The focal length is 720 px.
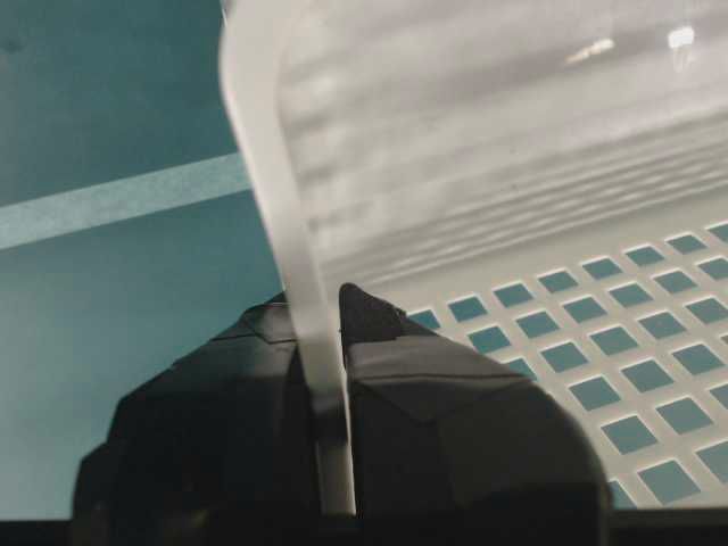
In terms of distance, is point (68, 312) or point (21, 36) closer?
point (21, 36)

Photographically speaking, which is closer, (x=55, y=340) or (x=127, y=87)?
(x=127, y=87)

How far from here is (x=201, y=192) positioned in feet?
0.713

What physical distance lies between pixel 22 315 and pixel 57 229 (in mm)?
31

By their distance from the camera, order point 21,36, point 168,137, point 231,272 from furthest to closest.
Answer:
1. point 231,272
2. point 168,137
3. point 21,36

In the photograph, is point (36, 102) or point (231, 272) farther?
point (231, 272)

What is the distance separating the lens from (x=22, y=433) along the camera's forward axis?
0.789ft

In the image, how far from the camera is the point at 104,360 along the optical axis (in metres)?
0.236

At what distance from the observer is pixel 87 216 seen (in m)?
0.209

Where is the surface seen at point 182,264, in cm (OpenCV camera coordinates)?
(-5.3, -0.1, 22.7)

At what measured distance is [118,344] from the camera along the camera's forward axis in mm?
234

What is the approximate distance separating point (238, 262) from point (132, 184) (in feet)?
0.140

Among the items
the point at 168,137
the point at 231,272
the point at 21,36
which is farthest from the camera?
the point at 231,272

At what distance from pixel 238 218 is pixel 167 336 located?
0.155 feet

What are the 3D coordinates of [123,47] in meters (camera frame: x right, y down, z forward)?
(-0.060, -0.058, 0.189)

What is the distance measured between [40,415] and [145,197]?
8.6cm

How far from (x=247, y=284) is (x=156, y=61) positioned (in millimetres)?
78

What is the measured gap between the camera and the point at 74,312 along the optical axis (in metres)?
0.223

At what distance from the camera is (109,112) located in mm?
196

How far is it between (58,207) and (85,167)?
14mm

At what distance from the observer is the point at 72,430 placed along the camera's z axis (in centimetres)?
24.7

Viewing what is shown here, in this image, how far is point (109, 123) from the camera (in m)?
0.198

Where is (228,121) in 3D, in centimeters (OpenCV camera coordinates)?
(-3.6, -4.3, 20.9)
